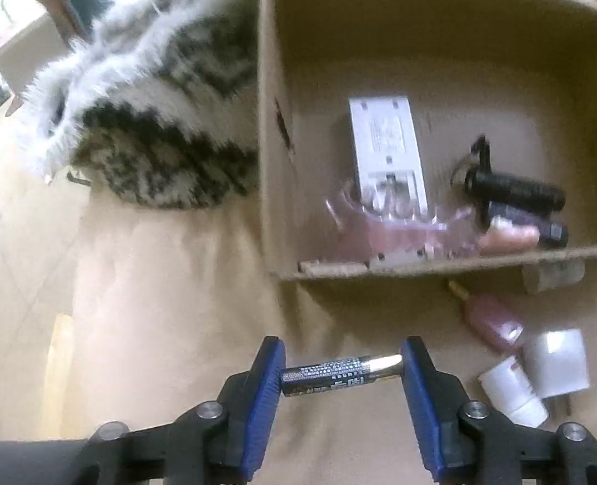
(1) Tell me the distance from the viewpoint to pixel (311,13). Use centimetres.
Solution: 19.6 centimetres
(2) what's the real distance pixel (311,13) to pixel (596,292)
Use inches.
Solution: 11.6 inches
